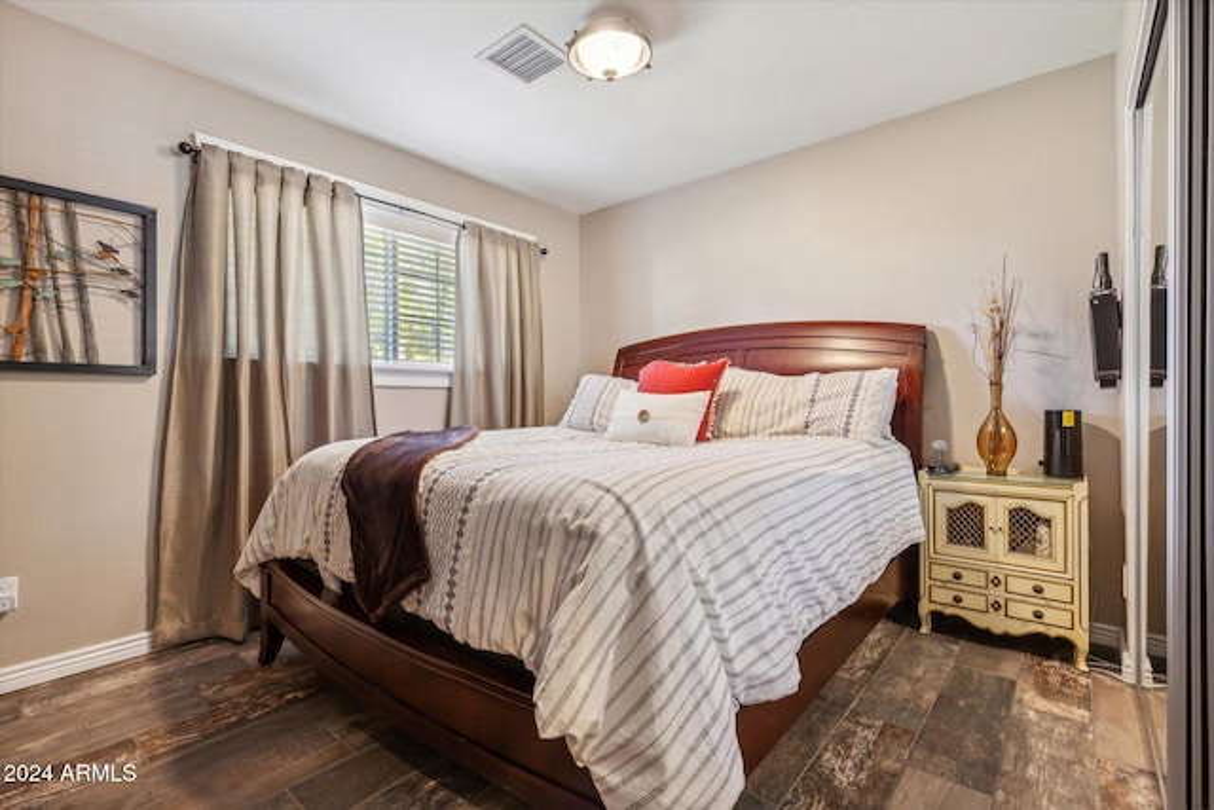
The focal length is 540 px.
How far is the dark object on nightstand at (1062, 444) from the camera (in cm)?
211.5
